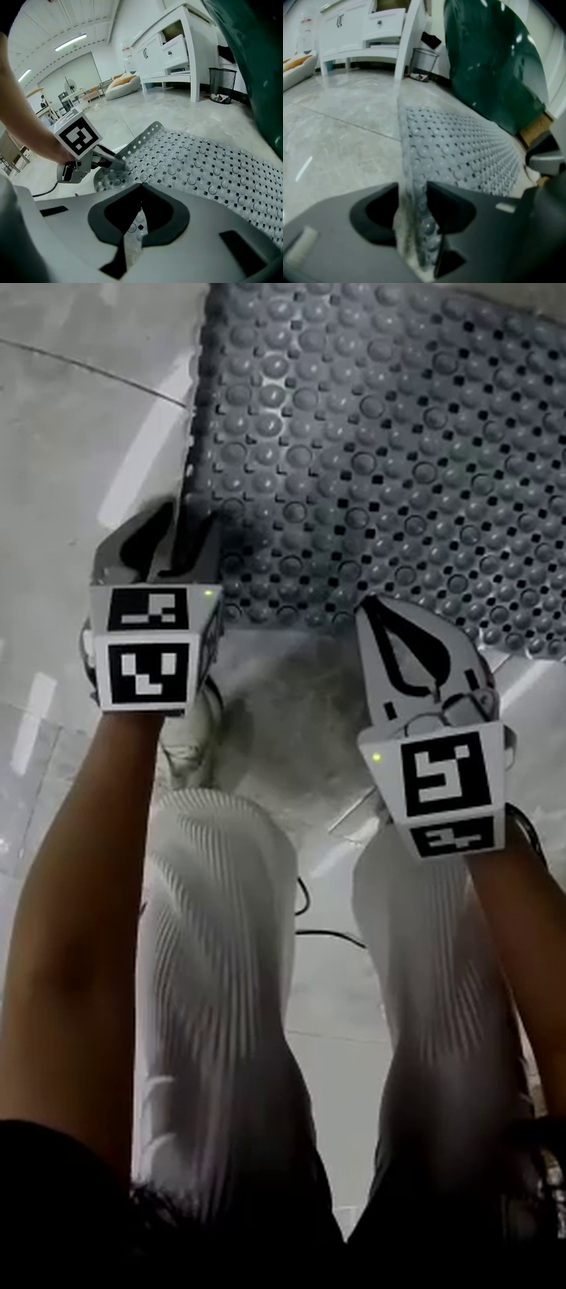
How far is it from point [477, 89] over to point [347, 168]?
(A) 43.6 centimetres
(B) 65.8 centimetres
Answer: (B) 65.8 centimetres
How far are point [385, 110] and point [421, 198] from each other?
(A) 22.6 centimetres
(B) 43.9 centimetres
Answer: (A) 22.6 centimetres
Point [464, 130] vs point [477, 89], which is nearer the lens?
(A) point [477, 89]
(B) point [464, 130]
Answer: (B) point [464, 130]
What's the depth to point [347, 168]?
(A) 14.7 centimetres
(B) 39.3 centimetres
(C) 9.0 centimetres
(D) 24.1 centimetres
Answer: (C) 9.0 centimetres
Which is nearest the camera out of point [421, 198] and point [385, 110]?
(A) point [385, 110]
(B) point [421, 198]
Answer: (B) point [421, 198]
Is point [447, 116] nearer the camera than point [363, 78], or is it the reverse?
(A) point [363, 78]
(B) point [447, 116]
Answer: (B) point [447, 116]
